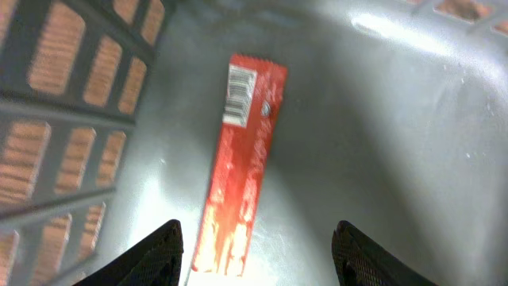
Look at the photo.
TCP lateral offset to the red stick packet located at (258, 76) - 2 millimeters to the right.
axial distance tip to the red stick packet located at (258, 76) - 82 millimeters.
